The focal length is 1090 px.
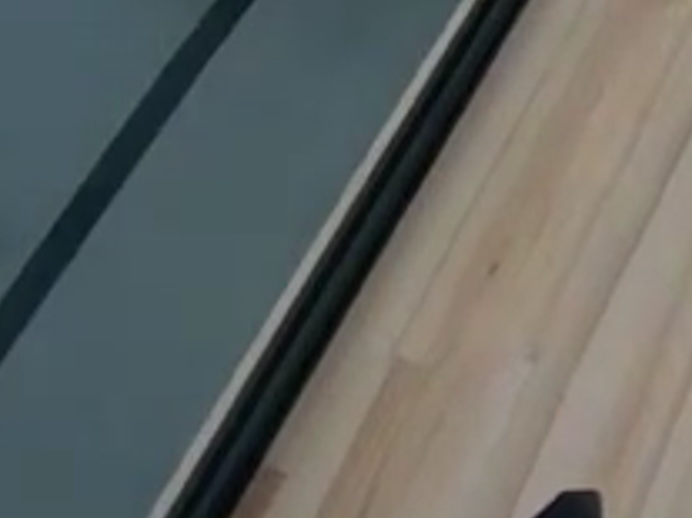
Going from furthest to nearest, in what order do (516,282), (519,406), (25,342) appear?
(25,342) → (516,282) → (519,406)

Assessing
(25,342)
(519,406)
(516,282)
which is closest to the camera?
(519,406)

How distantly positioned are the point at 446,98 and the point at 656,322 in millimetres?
188

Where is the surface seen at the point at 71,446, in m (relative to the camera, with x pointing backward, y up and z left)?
(-1.683, -0.275, 0.381)

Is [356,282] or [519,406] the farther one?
[356,282]

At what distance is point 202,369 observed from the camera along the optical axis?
167.6cm

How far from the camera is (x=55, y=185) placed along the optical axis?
1979mm

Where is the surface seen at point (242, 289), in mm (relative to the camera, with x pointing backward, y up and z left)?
(-1731, -49, 145)

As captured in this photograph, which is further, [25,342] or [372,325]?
[25,342]

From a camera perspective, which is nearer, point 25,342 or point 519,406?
point 519,406

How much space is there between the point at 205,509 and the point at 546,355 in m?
0.179

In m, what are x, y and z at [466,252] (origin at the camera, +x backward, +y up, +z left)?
(-0.582, 0.004, -0.065)

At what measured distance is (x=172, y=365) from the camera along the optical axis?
1.698 meters

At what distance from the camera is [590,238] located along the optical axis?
55.9 centimetres

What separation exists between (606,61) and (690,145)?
79 mm

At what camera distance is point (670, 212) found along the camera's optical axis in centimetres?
55.1

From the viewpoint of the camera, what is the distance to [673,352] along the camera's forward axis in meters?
0.508

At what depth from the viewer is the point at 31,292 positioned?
186.9 centimetres

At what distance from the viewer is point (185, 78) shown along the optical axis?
2.010 meters

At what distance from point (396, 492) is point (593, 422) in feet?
0.331

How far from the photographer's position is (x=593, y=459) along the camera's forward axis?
495 millimetres

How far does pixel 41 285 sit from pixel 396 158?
4.438 ft

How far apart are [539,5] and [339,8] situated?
4.453 feet
